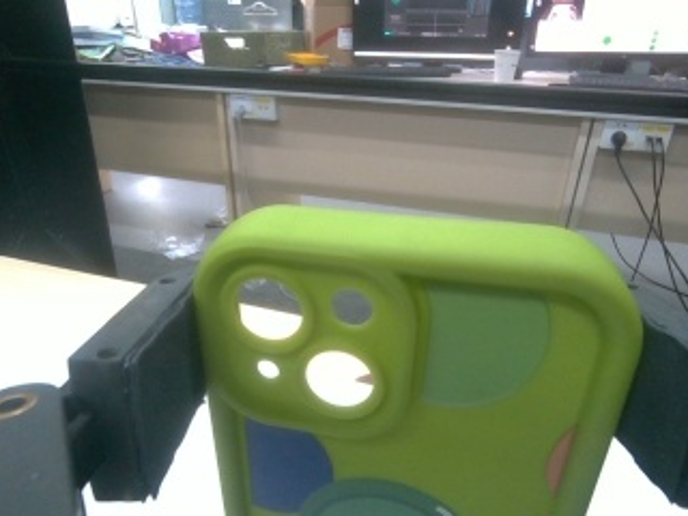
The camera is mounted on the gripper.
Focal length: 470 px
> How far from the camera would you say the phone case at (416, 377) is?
I'd estimate 0.084m.
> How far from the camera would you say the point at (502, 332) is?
I'd estimate 0.079m.
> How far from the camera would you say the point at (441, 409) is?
I'd estimate 0.085m.
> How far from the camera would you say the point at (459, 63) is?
I'd estimate 1.761m.
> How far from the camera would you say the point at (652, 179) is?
I'd estimate 1.358m.
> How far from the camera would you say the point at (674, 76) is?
I'd estimate 1.516m.
